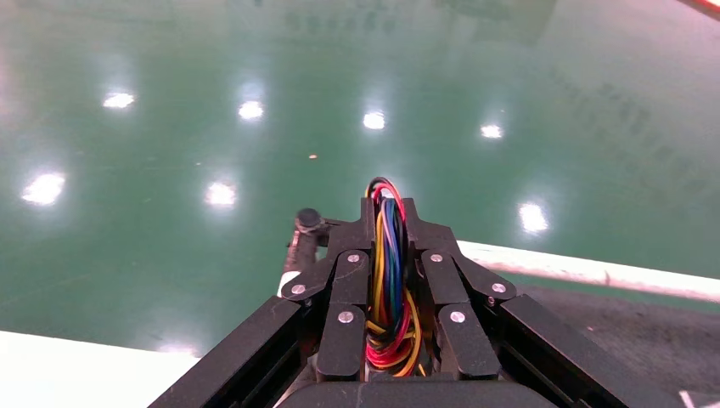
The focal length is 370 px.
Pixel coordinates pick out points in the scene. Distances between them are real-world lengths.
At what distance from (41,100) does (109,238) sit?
1.070m

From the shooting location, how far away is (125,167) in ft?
5.429

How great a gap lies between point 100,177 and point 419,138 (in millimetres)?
1636

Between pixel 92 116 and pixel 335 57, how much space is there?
1637 millimetres

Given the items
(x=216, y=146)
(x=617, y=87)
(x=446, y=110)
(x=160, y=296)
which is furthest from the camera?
(x=617, y=87)

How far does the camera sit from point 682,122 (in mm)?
3055

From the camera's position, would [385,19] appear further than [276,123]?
Yes

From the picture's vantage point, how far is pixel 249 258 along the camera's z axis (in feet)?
4.729

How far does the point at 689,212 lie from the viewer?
2192 mm

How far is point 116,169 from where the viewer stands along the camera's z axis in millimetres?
1634

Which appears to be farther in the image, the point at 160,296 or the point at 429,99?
the point at 429,99

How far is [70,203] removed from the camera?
146.8 centimetres

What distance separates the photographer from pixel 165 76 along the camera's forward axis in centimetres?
222.7

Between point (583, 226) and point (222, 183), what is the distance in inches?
71.98

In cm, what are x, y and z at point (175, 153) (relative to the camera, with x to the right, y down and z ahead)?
(-90.2, -26.3, 177.5)

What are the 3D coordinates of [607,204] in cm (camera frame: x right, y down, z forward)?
(140.1, -2.1, 210.2)

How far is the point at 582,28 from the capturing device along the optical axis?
403.3cm

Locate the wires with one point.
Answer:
(388,264)
